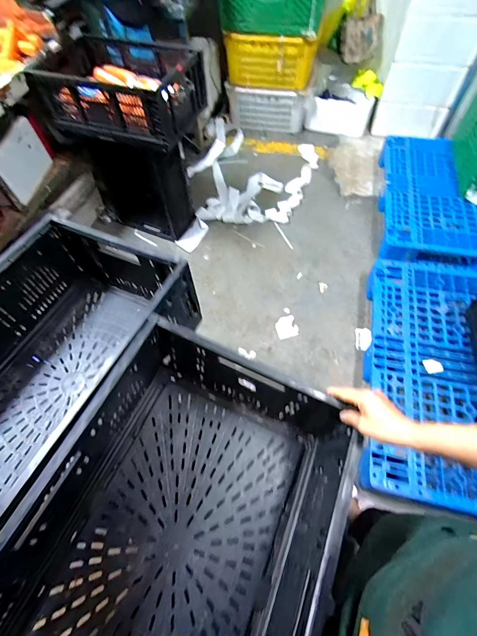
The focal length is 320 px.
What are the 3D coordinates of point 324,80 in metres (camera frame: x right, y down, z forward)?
(0.634, -1.745, 2.318)

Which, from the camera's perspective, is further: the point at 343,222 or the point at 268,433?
the point at 343,222

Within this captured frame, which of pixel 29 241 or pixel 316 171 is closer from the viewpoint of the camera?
pixel 29 241

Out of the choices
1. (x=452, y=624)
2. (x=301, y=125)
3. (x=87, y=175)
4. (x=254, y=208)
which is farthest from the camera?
(x=301, y=125)

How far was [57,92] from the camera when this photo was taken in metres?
1.285

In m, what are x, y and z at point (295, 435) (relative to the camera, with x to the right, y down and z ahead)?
(0.127, 0.259, 0.695)

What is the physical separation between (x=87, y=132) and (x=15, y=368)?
42.97 inches

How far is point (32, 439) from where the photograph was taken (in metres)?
0.701

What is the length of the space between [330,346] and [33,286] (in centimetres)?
115.6

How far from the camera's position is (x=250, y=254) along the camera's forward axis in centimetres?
177.7

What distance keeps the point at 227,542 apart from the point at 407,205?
5.796ft

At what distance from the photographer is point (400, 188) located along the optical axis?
1.779 metres

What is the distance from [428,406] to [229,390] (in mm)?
861

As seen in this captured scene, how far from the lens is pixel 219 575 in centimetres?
55.6

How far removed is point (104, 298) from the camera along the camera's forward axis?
91.0 centimetres

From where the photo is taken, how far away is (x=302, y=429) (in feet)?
2.314

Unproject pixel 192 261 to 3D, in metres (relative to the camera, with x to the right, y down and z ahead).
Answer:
(-0.255, -0.309, 1.739)

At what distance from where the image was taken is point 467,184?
1.649m

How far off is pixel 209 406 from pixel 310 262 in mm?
1249

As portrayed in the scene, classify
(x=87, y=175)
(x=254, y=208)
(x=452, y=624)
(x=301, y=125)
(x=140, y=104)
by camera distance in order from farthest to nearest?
(x=301, y=125) → (x=254, y=208) → (x=87, y=175) → (x=140, y=104) → (x=452, y=624)

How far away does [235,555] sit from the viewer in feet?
1.877

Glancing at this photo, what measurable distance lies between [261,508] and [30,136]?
5.492ft

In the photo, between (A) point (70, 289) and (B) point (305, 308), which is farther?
(B) point (305, 308)
